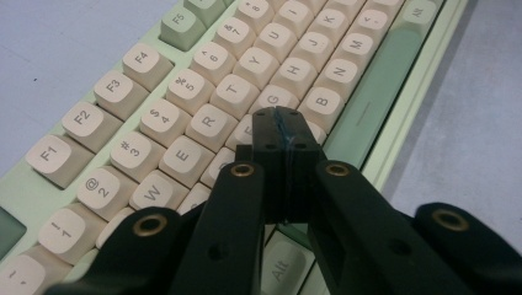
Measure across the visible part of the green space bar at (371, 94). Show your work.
Real size: about 1.6 cm
Opposite edges: (358, 87), (390, 104)
Apparent size = sqrt((390 - 358)^2 + (104 - 87)^2) = 36 px
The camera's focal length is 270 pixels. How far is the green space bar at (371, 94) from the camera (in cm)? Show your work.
Depth = focal length * real size / apparent size = 270 * 1.6 / 36 = 12.0 cm
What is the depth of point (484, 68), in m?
0.153
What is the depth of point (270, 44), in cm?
13.2
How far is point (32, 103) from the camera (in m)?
0.170
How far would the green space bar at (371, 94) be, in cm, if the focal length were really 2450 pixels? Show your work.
Depth = focal length * real size / apparent size = 2450 * 1.6 / 36 = 108.9 cm
